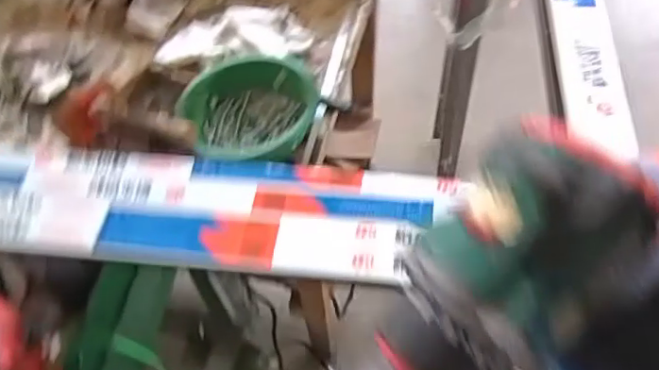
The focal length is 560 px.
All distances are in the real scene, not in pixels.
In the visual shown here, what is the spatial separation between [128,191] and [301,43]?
2.034 ft

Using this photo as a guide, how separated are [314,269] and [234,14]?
2.313 feet

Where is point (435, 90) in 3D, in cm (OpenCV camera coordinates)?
(30.1, -26.9, 158.9)

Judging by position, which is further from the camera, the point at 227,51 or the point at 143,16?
the point at 143,16

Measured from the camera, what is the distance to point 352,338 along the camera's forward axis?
1.092 meters

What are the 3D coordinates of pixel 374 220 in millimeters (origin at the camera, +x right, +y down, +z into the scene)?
(37, 29, 466)

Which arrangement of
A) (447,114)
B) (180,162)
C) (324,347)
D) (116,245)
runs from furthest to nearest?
1. (324,347)
2. (447,114)
3. (180,162)
4. (116,245)

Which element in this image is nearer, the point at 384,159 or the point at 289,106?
the point at 289,106

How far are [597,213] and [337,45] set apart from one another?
932 mm

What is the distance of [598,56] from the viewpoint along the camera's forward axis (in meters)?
0.566

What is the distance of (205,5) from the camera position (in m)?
1.172

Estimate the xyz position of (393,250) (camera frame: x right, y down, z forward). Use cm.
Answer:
(5.1, 5.2, 45.1)

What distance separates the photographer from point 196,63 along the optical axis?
1.056 m

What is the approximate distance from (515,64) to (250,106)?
88.7 centimetres

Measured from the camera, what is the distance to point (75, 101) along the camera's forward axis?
3.189 ft

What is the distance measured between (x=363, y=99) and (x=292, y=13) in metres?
0.330

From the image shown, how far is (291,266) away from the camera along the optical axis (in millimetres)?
446

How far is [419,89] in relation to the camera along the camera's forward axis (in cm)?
158.6

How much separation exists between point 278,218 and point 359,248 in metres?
0.074

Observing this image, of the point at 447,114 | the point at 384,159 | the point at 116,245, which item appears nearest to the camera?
the point at 116,245

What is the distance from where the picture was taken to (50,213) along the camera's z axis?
49.3 cm

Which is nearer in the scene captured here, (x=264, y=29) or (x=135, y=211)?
(x=135, y=211)

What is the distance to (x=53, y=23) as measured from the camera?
1.188m
